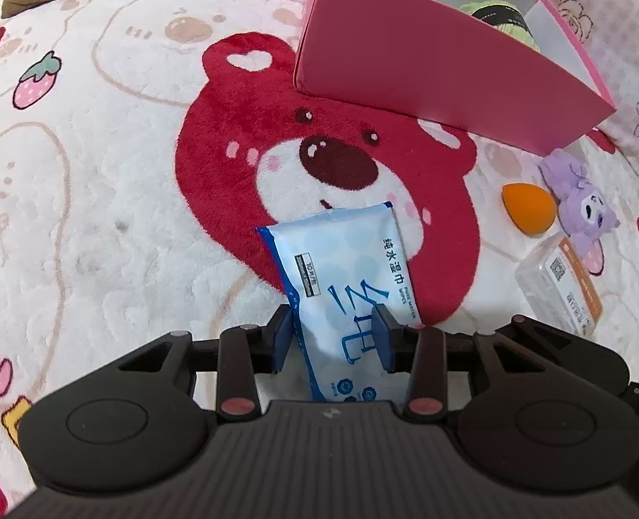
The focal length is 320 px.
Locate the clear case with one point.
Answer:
(558, 283)

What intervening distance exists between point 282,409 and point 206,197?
14.8 cm

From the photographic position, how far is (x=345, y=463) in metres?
0.048

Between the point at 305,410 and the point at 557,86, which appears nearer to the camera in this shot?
the point at 305,410

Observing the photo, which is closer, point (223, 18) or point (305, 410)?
point (305, 410)

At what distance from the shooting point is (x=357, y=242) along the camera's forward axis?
0.164 metres

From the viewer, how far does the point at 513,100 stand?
0.650 ft

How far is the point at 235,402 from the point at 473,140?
277 millimetres

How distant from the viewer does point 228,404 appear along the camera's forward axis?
64 mm

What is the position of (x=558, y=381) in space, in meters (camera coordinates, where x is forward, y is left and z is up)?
(0.058, -0.058, -0.031)

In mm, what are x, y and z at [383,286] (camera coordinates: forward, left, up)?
(160, -32, -14)

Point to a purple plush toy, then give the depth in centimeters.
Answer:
(579, 202), 22.6 centimeters

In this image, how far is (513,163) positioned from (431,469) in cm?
29.5

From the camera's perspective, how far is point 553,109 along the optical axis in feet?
0.644

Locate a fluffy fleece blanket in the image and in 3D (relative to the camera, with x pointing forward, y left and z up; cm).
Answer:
(112, 167), at (17.3, 13.7, 5.8)

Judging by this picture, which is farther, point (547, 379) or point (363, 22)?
point (363, 22)

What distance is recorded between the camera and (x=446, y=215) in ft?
0.713

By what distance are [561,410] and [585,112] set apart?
0.283 metres

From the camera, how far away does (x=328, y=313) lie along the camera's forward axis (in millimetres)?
150

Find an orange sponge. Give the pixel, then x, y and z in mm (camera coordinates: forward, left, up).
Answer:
(528,208), at (215, -167, 39)

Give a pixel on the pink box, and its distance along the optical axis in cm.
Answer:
(412, 69), 18.6 cm

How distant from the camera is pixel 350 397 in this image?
0.141 metres
